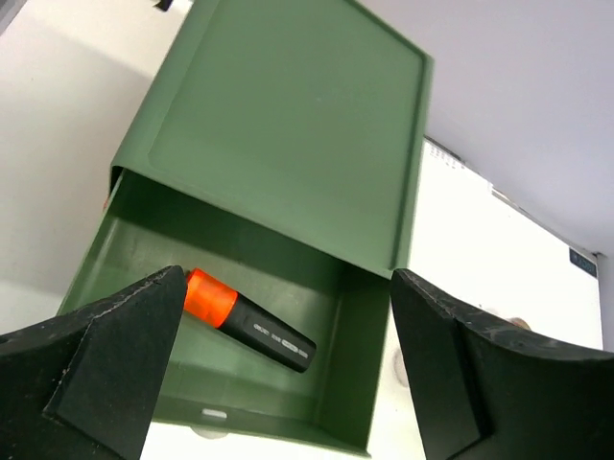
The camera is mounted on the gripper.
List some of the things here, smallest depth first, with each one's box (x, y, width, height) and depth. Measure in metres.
- green box: [60, 0, 371, 454], 0.219 m
- orange and black marker: [184, 268, 133, 105], 0.238 m

